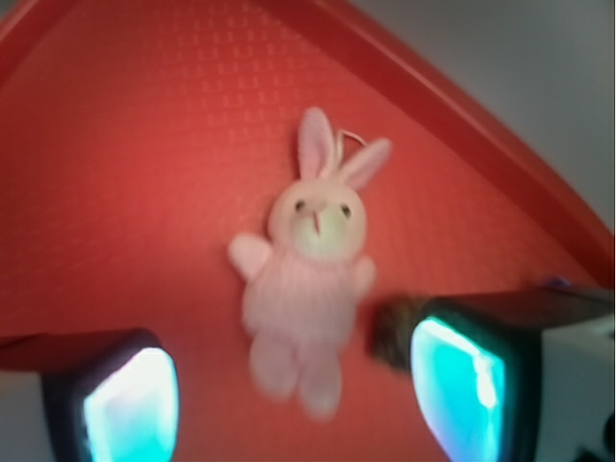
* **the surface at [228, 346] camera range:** 13.4 cm.
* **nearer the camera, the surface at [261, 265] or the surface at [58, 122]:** The surface at [261, 265].
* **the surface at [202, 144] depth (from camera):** 14.0 cm.
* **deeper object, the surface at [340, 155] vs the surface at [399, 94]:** The surface at [399, 94].
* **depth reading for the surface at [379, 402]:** 14.0 cm.
